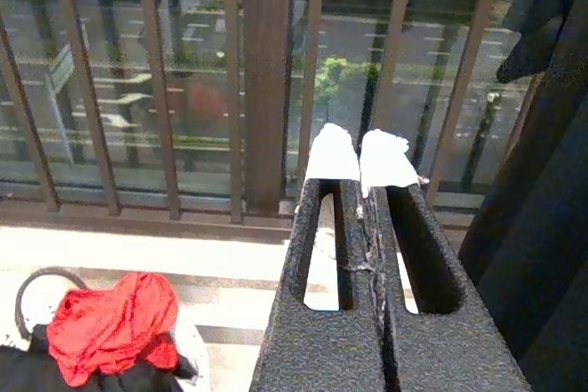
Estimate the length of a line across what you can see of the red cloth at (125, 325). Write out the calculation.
Actual size ≈ 20.5 cm
Endpoints: (48, 340), (176, 316)
Size in pixels = √((176 − 48)² + (340 − 316)²) = 130 px
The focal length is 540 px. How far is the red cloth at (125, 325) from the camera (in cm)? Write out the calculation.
Distance from the camera = focal length × actual size / size in pixels = 540 × 20.5 / 130 = 85.2 cm
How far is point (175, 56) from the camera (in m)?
0.94
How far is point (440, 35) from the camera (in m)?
0.87
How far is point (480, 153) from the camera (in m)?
1.03
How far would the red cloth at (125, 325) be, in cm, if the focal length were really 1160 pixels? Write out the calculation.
Distance from the camera = focal length × actual size / size in pixels = 1160 × 20.5 / 130 = 182.9 cm
